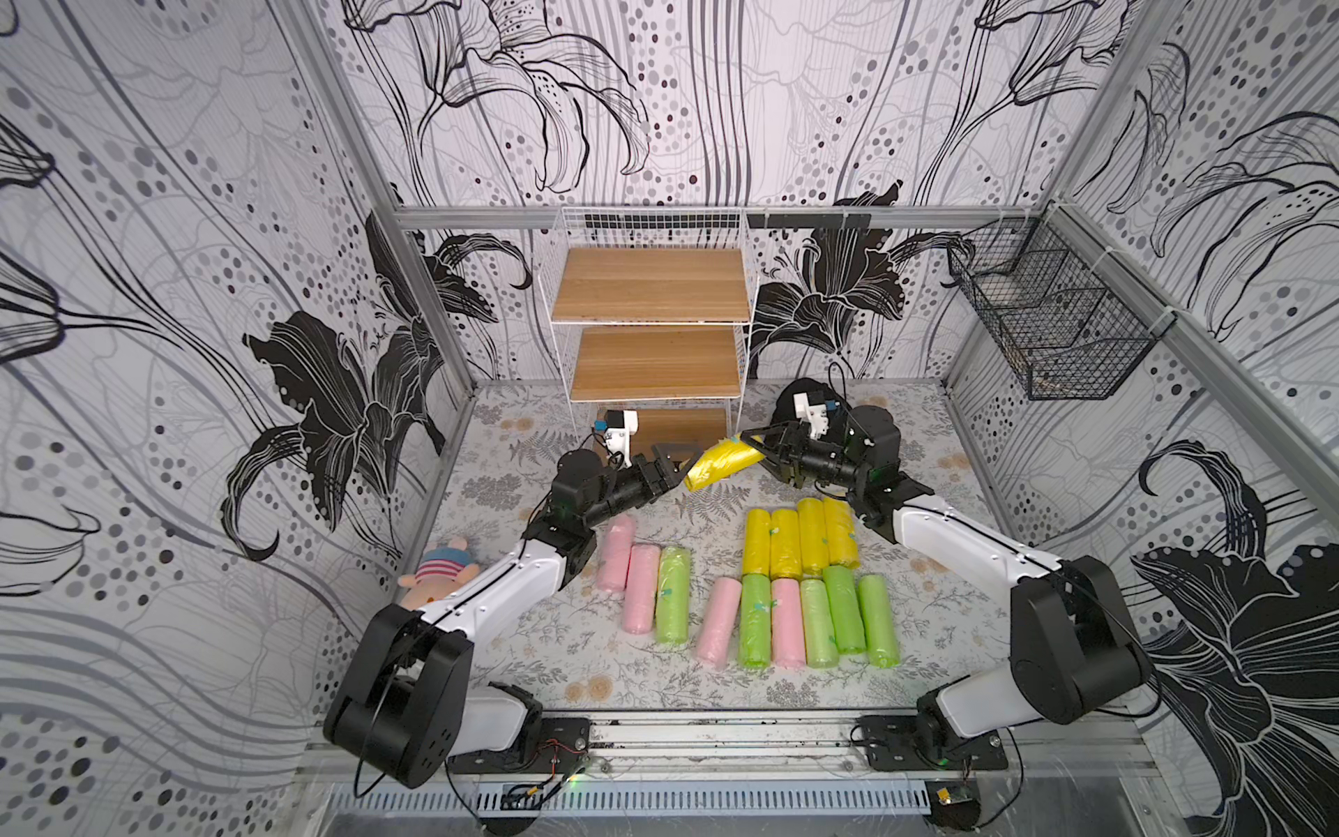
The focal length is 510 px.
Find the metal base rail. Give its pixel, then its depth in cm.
(785, 765), 74.3 cm
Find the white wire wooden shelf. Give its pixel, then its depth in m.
(648, 310), 0.758 m
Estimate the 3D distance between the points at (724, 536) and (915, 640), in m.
0.36
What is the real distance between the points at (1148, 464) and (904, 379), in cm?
57.5
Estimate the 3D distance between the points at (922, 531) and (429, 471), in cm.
99.5
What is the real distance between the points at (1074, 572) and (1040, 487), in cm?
58.9
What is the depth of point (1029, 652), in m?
0.46
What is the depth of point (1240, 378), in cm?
60.9
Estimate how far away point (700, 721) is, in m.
0.78
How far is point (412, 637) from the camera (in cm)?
46.6
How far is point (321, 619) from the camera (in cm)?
78.9
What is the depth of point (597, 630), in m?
0.87
